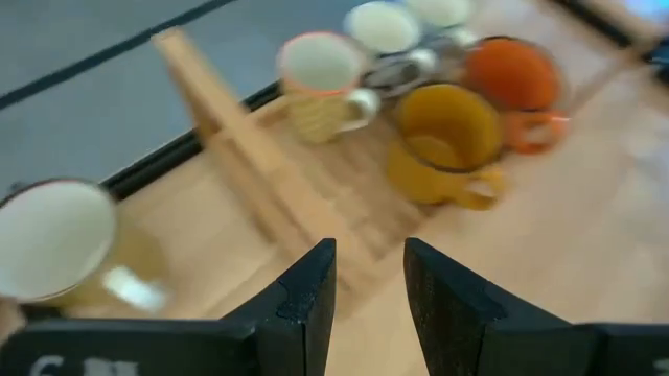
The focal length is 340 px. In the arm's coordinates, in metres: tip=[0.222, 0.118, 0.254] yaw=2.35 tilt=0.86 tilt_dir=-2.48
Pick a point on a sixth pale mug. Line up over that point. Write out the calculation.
Sixth pale mug: pixel (56, 236)
Where the gripper would land: (314, 337)
Error right in the image ≈ -0.200 m
Error up in the image ≈ 0.055 m
Image right, in the arm's axes = (cos(yaw), sin(yaw)) = (cos(2.35), sin(2.35)) = (-0.703, 0.711)
Image up, in the arm's axes = (-sin(yaw), cos(yaw)) = (-0.711, -0.703)
Move = error right × image right + error up × image up = -0.200 × (-0.703, 0.711) + 0.055 × (-0.711, -0.703) = (0.101, -0.181) m
Target = tip + move = (0.222, 0.118) + (0.101, -0.181) = (0.323, -0.063) m
Distance to move = √(0.101² + (-0.181)²) = 0.207 m
Lined up already (within 0.02 m)? 0.207 ≥ 0.02, so no
